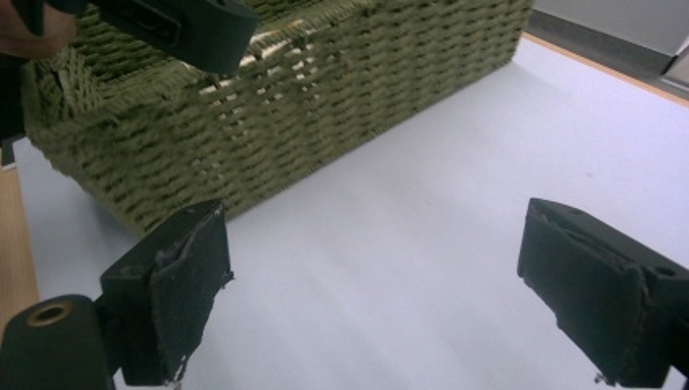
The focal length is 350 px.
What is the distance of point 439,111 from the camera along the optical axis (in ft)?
1.062

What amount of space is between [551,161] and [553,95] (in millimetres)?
87

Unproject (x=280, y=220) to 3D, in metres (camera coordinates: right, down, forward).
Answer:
(-0.047, 0.019, 0.263)

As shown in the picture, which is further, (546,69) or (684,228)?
(546,69)

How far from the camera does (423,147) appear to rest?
0.298 metres

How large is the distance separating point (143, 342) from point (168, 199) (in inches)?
6.83

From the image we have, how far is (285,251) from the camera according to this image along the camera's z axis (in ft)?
0.812

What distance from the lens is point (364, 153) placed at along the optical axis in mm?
298

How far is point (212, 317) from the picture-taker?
0.728 feet

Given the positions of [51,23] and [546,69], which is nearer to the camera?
[51,23]

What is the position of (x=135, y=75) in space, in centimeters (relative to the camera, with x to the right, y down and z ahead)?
(-23.2, -13.3, 39.1)

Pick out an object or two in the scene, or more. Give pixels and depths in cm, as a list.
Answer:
- woven basket (309, 104): 23.7 cm
- white mat (423, 236): 24.8 cm

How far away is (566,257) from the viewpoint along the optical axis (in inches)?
2.97

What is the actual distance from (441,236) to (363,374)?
0.342 feet

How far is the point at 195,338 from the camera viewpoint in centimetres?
7.4

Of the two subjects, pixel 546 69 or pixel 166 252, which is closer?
pixel 166 252

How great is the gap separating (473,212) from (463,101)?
125 mm

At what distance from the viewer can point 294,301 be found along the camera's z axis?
225 millimetres
